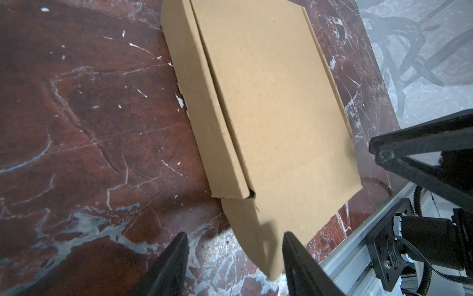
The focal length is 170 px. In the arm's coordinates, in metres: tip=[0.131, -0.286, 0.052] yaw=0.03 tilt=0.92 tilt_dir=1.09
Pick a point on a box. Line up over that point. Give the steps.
Box: at (246, 230)
Going straight down, the gripper lands at: (206, 230)
Error right in the picture ≈ 0.014 m
Error up in the picture ≈ 0.003 m
Picture right, in the arm's axes = (cos(yaw), sin(yaw)) = (cos(0.03), sin(0.03)) = (1.000, 0.030)
Picture up, in the arm's axes = (-sin(yaw), cos(yaw)) = (-0.030, 1.000)
Move = error right × picture right + error up × picture up = 0.014 × (1.000, 0.030) + 0.003 × (-0.030, 1.000) = (0.014, 0.003) m
Target = tip + move = (0.131, -0.286) + (0.014, 0.003) = (0.145, -0.283) m
Length of the move = √(0.014² + 0.003²) = 0.014 m
Already lined up (within 0.02 m)? 0.014 < 0.02, so yes
